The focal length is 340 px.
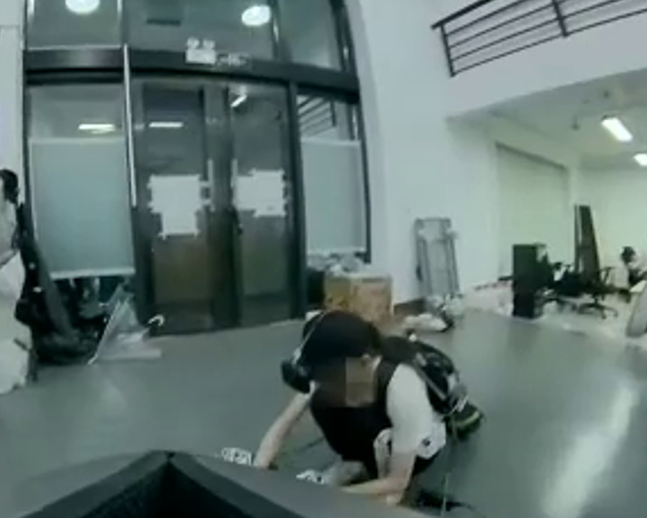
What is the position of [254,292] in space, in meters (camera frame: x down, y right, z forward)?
(0.342, -0.681, 3.440)

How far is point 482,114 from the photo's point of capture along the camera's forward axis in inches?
181.79

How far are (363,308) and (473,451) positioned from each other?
214.8 cm

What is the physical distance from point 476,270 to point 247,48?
13.681ft

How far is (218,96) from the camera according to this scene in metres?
3.128

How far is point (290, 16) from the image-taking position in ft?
12.336

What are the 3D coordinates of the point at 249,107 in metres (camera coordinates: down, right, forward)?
(-1.551, -0.661, 3.333)

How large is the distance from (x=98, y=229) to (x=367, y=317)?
9.182ft

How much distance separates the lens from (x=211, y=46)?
2988 mm

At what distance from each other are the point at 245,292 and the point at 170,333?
857 mm

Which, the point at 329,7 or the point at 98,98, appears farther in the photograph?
the point at 329,7

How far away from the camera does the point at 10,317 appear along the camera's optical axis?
1.646 m

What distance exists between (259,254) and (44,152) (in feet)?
7.482

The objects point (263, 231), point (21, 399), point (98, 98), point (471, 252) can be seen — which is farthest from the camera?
point (471, 252)

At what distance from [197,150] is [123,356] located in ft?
6.653

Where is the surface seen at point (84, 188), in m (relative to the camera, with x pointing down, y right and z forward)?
(-0.674, -2.013, 2.458)

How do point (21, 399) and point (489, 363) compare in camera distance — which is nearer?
point (21, 399)

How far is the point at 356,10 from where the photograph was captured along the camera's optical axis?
3977 millimetres

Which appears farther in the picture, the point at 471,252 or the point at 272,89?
the point at 471,252

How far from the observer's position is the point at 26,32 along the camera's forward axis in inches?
79.44

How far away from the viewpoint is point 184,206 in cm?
297.7

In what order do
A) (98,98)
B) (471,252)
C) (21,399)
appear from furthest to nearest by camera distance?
1. (471,252)
2. (98,98)
3. (21,399)

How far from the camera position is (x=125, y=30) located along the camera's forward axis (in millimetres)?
2638
